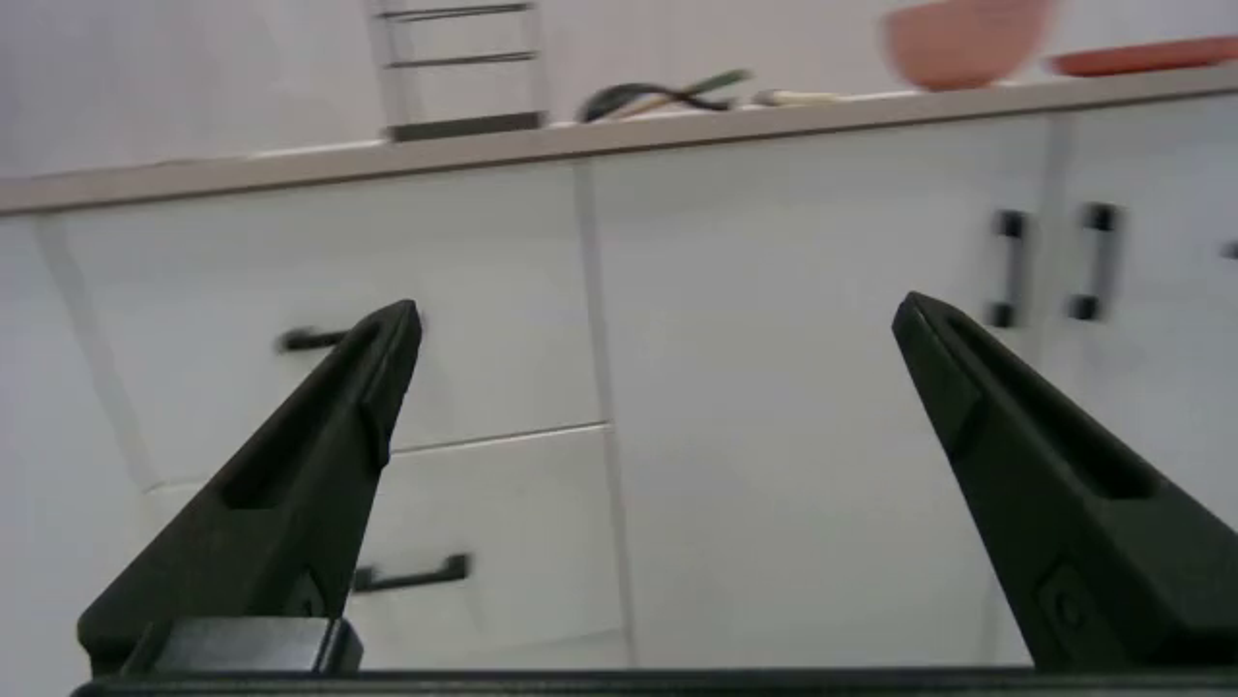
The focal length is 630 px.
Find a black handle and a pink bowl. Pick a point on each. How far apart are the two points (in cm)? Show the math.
Black handle: pixel (1103, 213), depth ≈ 53.7 cm
Pink bowl: pixel (960, 41), depth ≈ 56.3 cm
Offset across the image ≈ 19.5 cm
Depth offset = 56.3 − 53.7 = 2.6 cm
Total distance = √(offset across the image² + depth offset²) = √(19.5² + 2.6²) = 19.7 cm
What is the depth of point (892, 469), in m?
0.591
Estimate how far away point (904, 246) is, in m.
0.526
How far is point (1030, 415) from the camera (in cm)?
10.0
